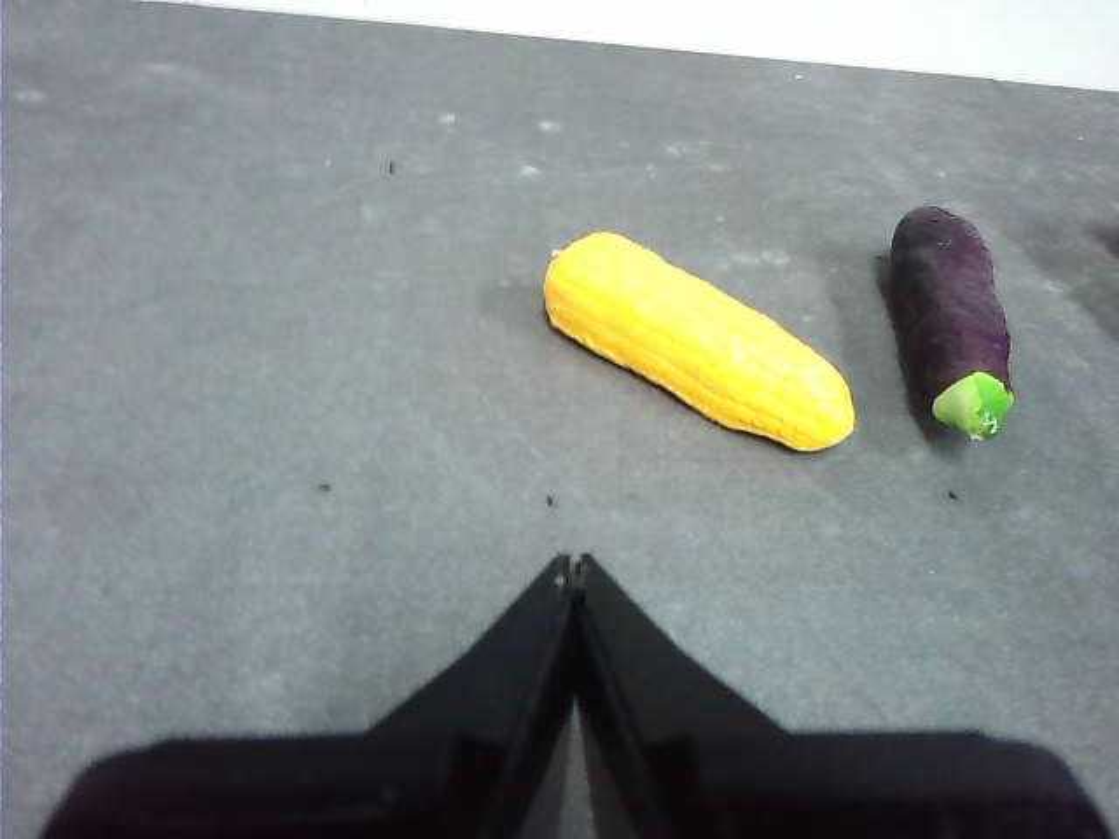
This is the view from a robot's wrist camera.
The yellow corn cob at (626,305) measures 4.1 centimetres across.
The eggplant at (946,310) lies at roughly 33.1 centimetres from the camera.
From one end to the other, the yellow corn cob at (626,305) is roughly 13.1 centimetres.
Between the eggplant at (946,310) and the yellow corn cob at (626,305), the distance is 13.8 centimetres.
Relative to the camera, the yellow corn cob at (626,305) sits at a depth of 30.0 centimetres.
